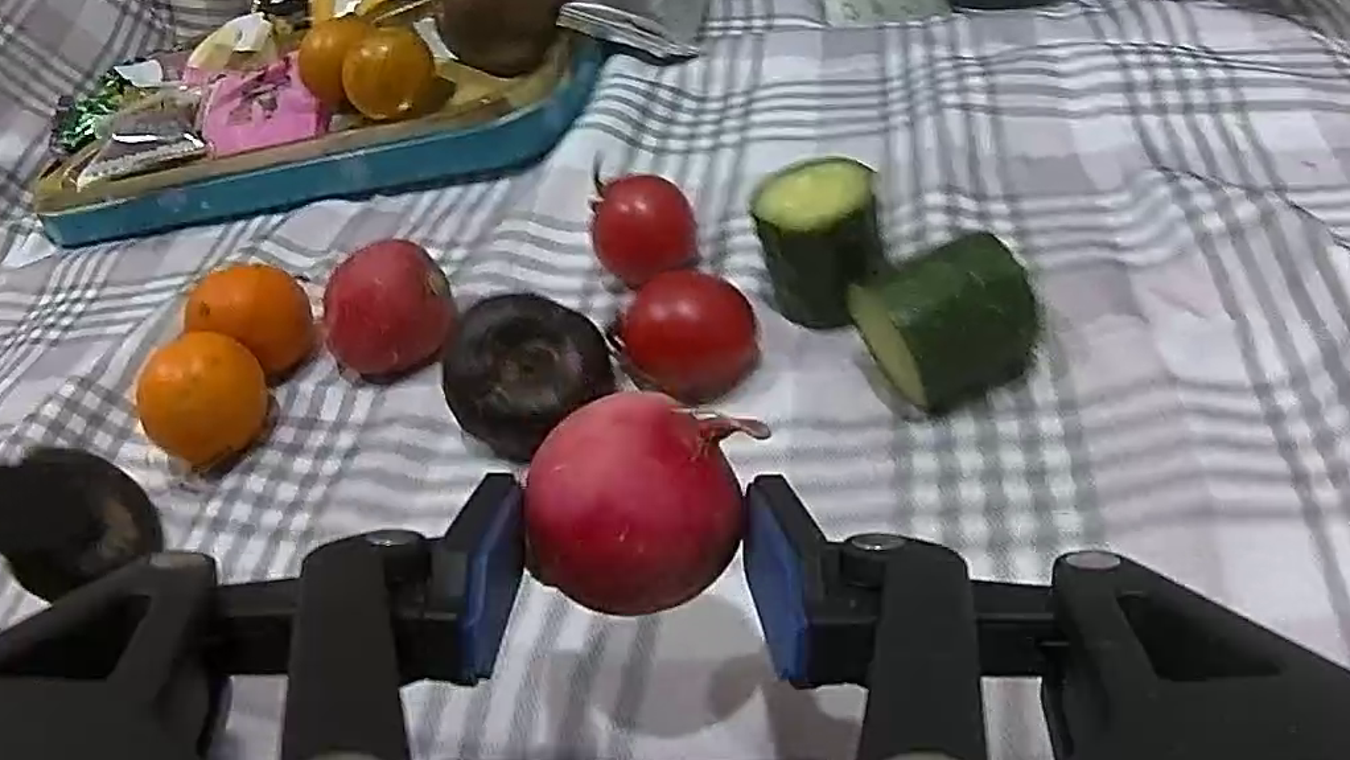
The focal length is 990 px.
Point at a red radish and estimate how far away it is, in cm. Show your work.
Location: (632, 508)
Edges: (606, 613), (662, 393)
Span in the image = sqrt((662 - 606)**2 + (613 - 393)**2) = 227 px
Real span ~ 3.2 cm
Depth = focal length * real span / span in the image = 990 * 3.2 / 227 = 14.0 cm
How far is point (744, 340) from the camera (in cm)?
26.0
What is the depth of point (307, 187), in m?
0.412
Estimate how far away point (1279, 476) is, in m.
0.192
